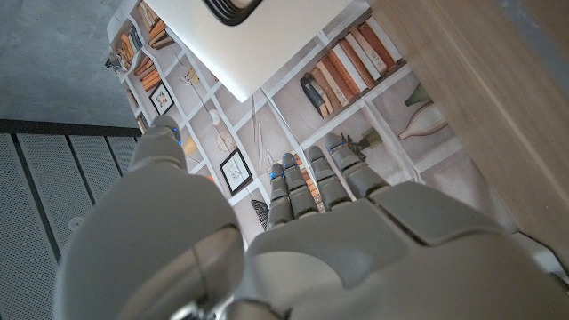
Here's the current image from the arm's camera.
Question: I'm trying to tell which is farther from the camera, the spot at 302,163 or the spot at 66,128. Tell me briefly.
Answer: The spot at 66,128, by depth.

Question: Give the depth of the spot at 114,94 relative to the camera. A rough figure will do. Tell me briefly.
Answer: Roughly 1.25 m from the viewpoint.

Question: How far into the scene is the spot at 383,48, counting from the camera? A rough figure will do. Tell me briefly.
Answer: 0.46 m.

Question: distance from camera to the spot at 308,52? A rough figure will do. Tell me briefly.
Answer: The camera is 0.53 m from the spot at 308,52.

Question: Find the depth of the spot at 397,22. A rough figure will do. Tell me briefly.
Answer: 0.39 m, roughly.

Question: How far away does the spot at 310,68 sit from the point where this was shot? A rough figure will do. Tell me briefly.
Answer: It's about 0.52 m away.

